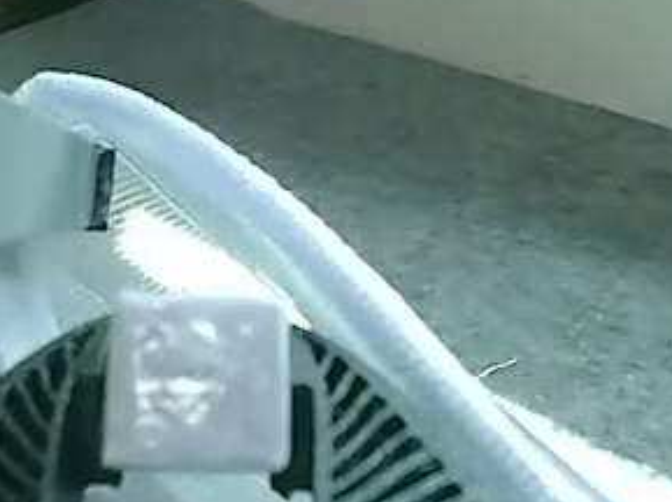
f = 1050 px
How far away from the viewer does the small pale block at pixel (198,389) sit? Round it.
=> Roughly 11cm.
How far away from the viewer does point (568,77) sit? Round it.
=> Roughly 53cm.
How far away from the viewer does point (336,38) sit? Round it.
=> Roughly 62cm.
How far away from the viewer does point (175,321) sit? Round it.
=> Roughly 11cm.
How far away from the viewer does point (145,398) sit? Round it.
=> Roughly 11cm.
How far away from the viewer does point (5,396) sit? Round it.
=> Roughly 11cm.
